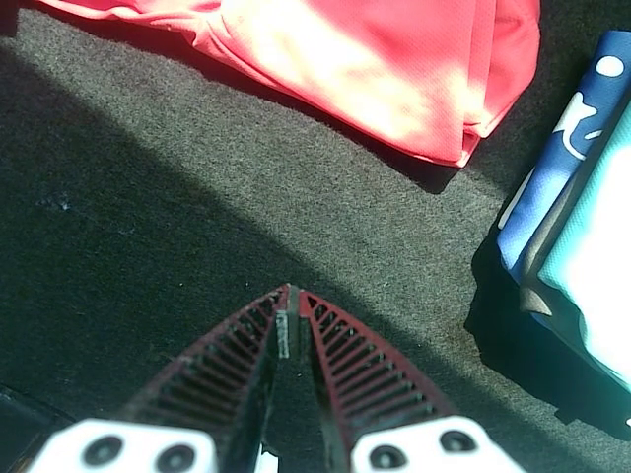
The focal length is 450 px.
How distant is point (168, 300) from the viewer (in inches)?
10.38

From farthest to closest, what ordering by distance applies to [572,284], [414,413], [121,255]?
[121,255] → [572,284] → [414,413]

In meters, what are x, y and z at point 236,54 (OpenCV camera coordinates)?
(-0.037, -0.088, 0.223)

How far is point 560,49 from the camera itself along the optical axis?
0.247m

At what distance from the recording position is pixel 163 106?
9.48 inches

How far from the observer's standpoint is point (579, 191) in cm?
21.3

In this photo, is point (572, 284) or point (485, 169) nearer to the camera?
point (572, 284)

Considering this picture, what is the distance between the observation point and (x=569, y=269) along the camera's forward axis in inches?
7.86

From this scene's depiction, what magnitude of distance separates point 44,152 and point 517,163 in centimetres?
26.3

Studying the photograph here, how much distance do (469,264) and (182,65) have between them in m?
0.199

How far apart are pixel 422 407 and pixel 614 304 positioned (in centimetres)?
15.9

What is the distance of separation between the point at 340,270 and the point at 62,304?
16.2cm

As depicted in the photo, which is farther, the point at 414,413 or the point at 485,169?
the point at 485,169

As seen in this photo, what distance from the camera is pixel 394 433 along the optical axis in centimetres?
7.7

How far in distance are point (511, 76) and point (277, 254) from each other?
15.8 centimetres

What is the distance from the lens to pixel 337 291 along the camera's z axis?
27.1 cm

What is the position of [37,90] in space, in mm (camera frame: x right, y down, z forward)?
(-143, -74, 235)

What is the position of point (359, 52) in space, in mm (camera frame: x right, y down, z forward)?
(24, -89, 224)

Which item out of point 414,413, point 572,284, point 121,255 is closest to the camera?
point 414,413

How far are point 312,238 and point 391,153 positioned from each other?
0.221ft

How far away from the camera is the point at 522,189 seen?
0.824ft

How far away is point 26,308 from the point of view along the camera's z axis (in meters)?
0.258
